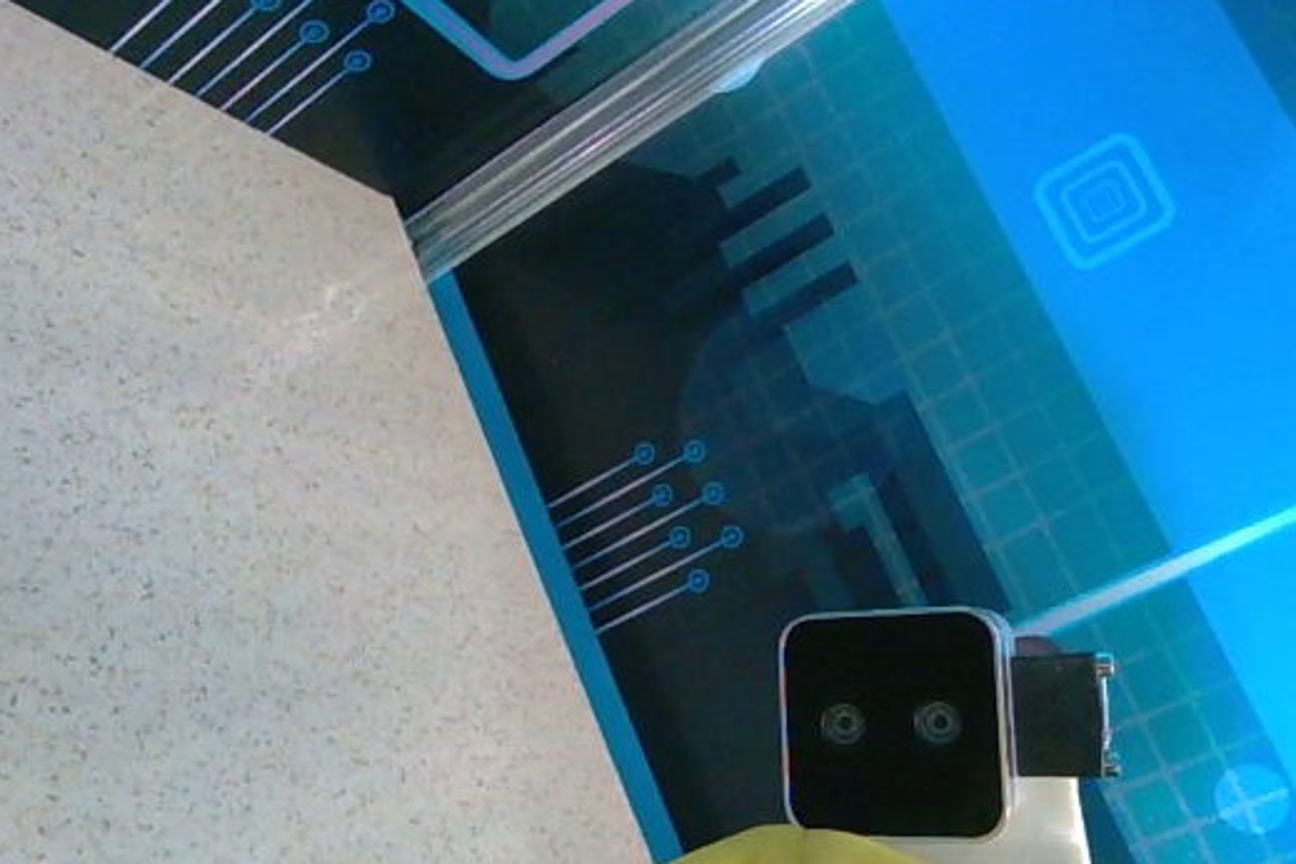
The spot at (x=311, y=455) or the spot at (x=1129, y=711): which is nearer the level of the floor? spot at (x=311, y=455)
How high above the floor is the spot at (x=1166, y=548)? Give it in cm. 40.6
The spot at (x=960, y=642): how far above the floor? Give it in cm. 33.5
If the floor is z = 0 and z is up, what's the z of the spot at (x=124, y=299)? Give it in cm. 0.0
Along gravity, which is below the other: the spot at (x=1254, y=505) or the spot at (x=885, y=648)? spot at (x=885, y=648)
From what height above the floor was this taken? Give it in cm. 36.4
